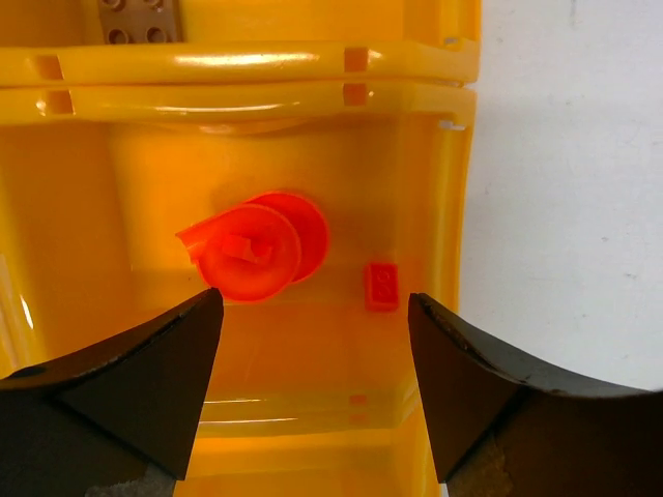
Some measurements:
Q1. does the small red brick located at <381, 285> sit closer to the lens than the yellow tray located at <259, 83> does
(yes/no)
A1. no

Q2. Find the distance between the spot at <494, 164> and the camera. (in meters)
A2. Its depth is about 0.211 meters.

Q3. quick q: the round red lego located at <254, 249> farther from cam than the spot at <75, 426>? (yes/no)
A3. yes

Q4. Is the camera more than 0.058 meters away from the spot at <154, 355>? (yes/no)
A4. yes

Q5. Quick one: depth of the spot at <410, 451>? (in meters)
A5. I'd estimate 0.220 meters.

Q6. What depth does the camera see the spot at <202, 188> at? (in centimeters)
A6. I'd say 20.3 centimeters.

